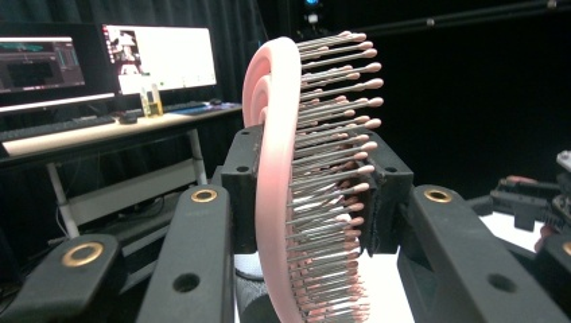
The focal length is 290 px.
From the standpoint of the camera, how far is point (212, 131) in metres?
2.298

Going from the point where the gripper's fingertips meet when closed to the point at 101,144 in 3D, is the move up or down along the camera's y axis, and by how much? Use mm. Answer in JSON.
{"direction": "up", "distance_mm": 62}

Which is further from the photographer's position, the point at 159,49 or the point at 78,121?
the point at 159,49

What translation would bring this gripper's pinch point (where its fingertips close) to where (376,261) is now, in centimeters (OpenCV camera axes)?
(11.9, 13.5, 29.5)

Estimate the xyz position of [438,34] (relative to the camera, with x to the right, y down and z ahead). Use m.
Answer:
(0.557, -0.458, 1.045)

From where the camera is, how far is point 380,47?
1.194 m

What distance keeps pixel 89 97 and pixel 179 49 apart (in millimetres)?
523

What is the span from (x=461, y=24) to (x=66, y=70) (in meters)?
1.618

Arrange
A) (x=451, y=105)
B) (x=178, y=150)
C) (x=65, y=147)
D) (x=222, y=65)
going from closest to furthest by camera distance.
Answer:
(x=65, y=147)
(x=451, y=105)
(x=178, y=150)
(x=222, y=65)

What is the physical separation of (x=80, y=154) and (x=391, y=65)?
1.184 metres

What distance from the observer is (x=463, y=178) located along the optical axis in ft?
3.660

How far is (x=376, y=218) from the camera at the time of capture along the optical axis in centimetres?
8.7

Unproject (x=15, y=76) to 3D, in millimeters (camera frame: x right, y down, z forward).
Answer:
(-1110, -351, 1197)

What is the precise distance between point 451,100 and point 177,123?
41.71 inches

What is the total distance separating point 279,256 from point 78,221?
1738 mm

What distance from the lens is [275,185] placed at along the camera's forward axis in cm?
7.5

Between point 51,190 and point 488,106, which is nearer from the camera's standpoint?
point 488,106

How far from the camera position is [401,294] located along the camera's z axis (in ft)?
1.146

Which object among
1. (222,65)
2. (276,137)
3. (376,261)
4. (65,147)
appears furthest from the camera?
(222,65)

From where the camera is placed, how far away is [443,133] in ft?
3.670

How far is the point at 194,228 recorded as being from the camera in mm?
64

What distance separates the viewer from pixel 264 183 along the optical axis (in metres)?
0.075

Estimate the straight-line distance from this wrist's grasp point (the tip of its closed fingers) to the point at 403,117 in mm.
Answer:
1204

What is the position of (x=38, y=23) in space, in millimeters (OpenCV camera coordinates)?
(-1036, -580, 1222)

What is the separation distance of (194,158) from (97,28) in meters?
0.802

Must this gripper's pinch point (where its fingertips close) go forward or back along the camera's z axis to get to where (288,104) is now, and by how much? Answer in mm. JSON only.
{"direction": "back", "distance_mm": 34}

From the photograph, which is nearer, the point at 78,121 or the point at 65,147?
the point at 65,147
